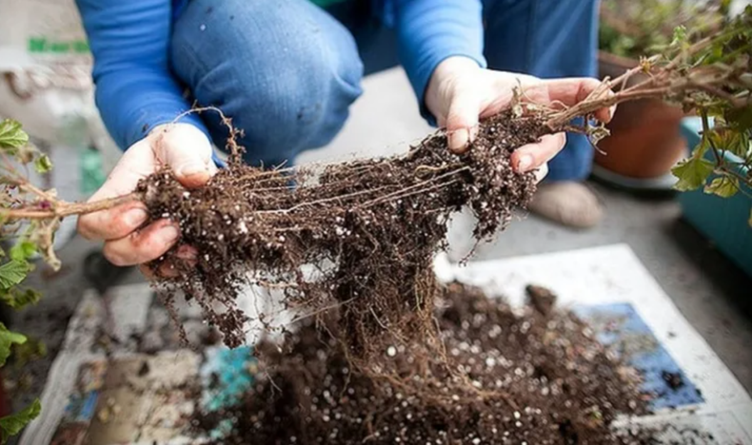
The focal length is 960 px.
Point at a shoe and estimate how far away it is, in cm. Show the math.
Pixel: (567, 204)
Edges: (533, 196), (602, 213)
Size in the image = sqrt((602 - 533)**2 + (213 - 196)**2) = 71 px
True size ~ 9.4 cm
Depth = focal length * true size / size in the image = 960 * 9.4 / 71 = 127.1 cm
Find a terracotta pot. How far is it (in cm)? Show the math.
Pixel: (640, 131)
Edges: (616, 56), (653, 177)
Size in the image = sqrt((653 - 616)**2 + (177 - 56)**2) = 127 px
True size ~ 17.0 cm
Depth = focal length * true size / size in the image = 960 * 17.0 / 127 = 128.5 cm
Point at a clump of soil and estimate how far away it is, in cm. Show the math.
Pixel: (343, 233)
Edges: (157, 269), (533, 191)
Size in the image = sqrt((533 - 157)**2 + (269 - 191)**2) = 384 px
True size ~ 33.3 cm
Depth = focal length * true size / size in the image = 960 * 33.3 / 384 = 83.2 cm
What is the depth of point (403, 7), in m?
1.050
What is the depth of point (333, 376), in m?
1.033
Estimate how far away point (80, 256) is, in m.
1.252
